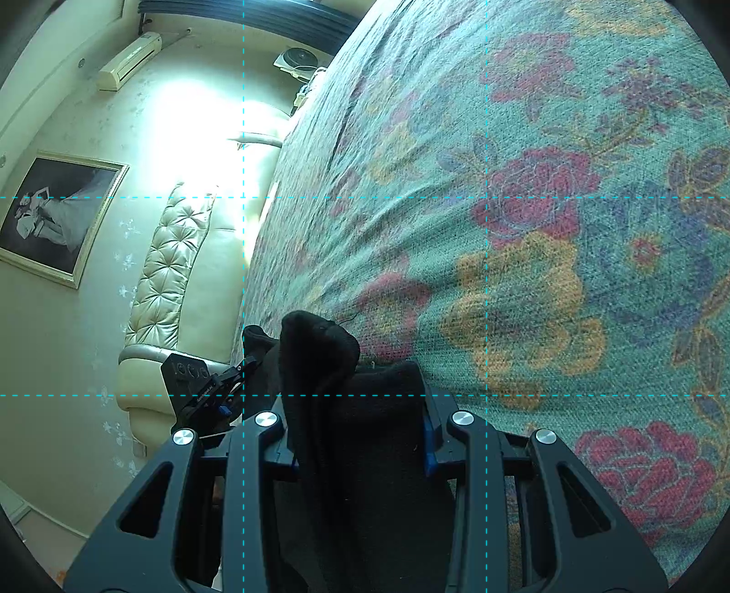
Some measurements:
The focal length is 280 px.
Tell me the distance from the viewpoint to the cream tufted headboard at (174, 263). ~1.122 meters.
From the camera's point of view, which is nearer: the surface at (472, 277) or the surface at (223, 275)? The surface at (472, 277).
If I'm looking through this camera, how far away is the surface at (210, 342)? ~1.078 meters.
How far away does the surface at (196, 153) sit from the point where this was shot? ~1.299 meters.
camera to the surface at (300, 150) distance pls ~0.809 meters.
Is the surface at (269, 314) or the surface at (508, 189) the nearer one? The surface at (508, 189).
